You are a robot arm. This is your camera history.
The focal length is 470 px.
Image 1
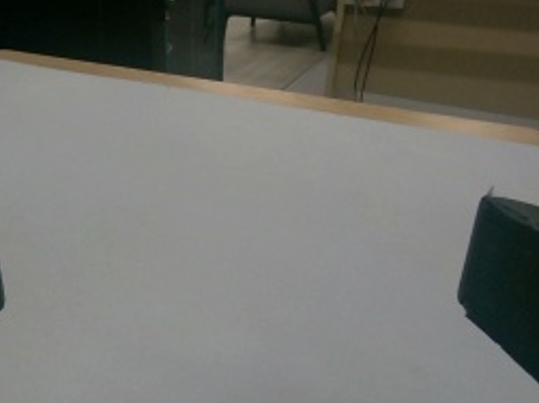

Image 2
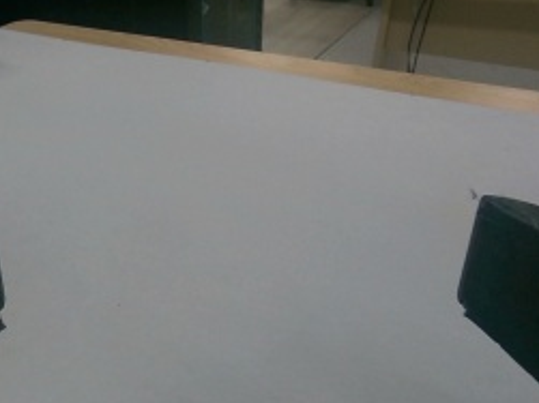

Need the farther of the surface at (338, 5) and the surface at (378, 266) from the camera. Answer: The surface at (338, 5)
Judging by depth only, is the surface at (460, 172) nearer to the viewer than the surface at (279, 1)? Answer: Yes
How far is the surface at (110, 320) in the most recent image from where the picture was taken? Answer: 0.21 m
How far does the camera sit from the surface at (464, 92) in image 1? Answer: 1.56 m
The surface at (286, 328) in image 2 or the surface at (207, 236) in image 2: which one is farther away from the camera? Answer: The surface at (207, 236) in image 2
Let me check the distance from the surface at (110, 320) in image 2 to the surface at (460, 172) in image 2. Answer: 0.24 m
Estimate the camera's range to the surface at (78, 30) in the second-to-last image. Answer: 1.38 m
